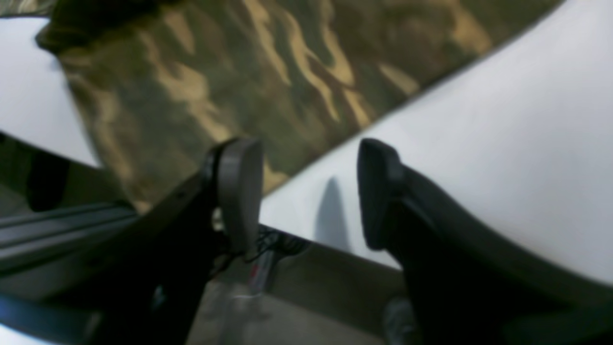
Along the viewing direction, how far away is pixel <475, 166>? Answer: approx. 122 mm
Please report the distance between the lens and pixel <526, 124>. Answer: approx. 116 mm
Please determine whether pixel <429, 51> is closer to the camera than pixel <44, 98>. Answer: yes
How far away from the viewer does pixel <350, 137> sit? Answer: approx. 135 mm
